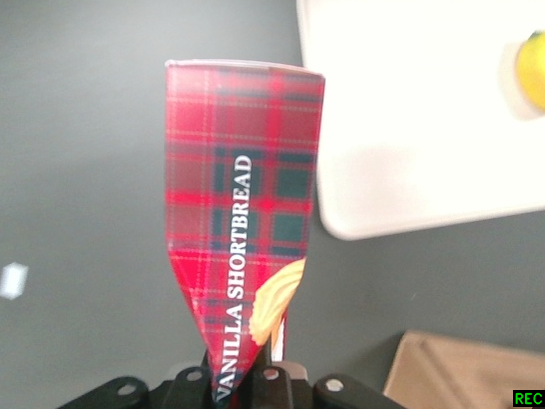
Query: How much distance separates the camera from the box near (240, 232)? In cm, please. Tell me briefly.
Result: 11.0cm, roughly.
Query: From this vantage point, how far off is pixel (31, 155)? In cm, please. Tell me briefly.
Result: Approximately 37.9cm.
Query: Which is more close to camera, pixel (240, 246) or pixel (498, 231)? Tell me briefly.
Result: The closer one is pixel (240, 246).
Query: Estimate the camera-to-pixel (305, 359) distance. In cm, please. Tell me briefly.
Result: Close to 46.1cm.
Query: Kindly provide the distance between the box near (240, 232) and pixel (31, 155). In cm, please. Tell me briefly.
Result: I'd say 35.8cm.
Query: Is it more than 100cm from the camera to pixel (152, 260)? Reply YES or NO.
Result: NO.
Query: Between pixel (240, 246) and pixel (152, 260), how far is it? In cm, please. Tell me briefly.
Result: Just about 33.2cm.
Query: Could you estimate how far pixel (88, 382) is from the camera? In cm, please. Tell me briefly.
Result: Estimated at 44.8cm.
